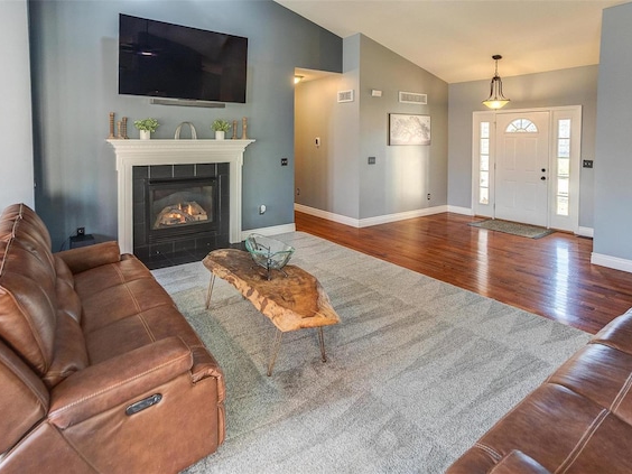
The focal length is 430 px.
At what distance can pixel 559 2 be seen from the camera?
462 cm

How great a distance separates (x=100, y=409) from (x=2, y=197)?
3.40 meters

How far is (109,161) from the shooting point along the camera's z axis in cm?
485

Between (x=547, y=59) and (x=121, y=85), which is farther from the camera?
(x=547, y=59)

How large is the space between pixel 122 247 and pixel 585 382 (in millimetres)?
4641

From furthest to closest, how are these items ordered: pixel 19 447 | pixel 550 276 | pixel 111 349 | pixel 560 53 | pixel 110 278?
pixel 560 53, pixel 550 276, pixel 110 278, pixel 111 349, pixel 19 447

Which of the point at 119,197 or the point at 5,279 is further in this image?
the point at 119,197

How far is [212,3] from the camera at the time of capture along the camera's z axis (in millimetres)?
5343

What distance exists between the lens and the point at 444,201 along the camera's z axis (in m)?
8.38

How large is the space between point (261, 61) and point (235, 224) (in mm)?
2245

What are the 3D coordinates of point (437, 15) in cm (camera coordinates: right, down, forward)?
(152, -277, 543)

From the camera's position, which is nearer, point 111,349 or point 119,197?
point 111,349

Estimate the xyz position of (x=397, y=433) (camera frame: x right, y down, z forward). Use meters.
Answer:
(0.39, 0.94, 2.08)

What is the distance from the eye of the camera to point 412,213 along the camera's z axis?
783 cm

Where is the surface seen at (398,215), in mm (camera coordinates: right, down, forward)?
(1439, -373, 7598)

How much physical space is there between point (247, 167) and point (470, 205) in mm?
4325

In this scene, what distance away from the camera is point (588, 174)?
6.31 metres

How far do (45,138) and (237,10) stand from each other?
2.82 metres

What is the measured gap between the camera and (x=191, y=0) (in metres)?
5.17

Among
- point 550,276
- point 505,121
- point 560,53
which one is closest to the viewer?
point 550,276

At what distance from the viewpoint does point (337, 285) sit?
13.8 ft

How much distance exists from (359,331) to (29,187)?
3.40 m

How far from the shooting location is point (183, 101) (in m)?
5.16
